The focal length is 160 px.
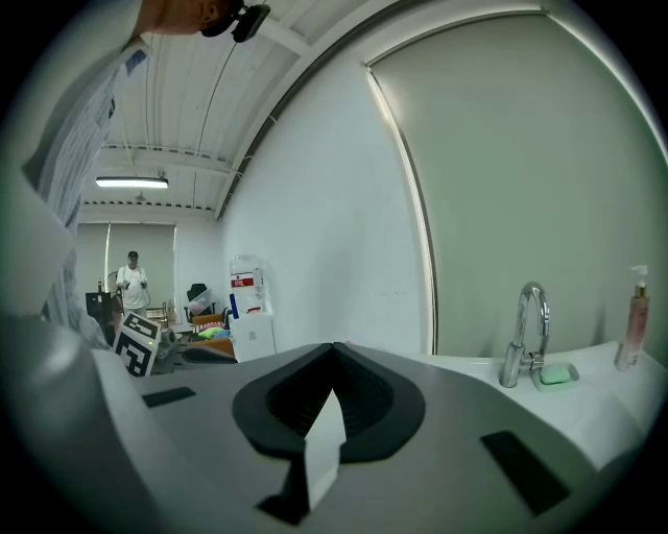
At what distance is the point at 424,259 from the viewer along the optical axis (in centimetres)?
50.4

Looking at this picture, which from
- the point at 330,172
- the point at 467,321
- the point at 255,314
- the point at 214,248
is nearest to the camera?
the point at 467,321

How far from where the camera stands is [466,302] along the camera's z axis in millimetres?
450

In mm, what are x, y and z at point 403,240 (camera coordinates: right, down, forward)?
(219, -79, 468)

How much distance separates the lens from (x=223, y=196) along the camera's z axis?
8.013 ft

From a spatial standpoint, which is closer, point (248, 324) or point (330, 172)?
point (330, 172)

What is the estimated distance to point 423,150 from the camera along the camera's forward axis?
1.714 ft

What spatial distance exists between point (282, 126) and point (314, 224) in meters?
1.159

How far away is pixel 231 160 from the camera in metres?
1.840

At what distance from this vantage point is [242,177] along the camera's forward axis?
1944 millimetres

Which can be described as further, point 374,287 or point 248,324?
point 248,324

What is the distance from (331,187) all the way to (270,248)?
683 mm

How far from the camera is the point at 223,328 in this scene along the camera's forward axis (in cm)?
187.1

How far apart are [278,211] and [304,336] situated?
0.849 meters

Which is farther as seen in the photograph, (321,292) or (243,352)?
(243,352)

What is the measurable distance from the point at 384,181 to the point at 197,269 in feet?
13.374

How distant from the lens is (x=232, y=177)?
197.8 centimetres

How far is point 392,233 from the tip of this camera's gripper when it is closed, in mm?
462

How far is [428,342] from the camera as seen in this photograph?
1.562 ft

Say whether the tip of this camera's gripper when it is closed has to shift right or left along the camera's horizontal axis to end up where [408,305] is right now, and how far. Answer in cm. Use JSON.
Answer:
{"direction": "right", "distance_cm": 24.0}

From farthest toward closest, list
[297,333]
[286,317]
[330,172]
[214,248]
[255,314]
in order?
[214,248] > [255,314] > [286,317] > [297,333] > [330,172]

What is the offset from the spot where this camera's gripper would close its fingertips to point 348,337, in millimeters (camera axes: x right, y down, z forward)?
(67, 247, 516)

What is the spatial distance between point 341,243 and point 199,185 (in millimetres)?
3270

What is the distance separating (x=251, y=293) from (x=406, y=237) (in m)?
1.089

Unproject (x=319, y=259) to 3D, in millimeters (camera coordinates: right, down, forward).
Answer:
(-65, -30, 742)

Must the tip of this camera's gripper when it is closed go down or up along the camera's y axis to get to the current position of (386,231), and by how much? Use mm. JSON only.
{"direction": "up", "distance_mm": 169}

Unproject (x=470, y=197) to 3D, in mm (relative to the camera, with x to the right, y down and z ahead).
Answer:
(479, -239, 426)
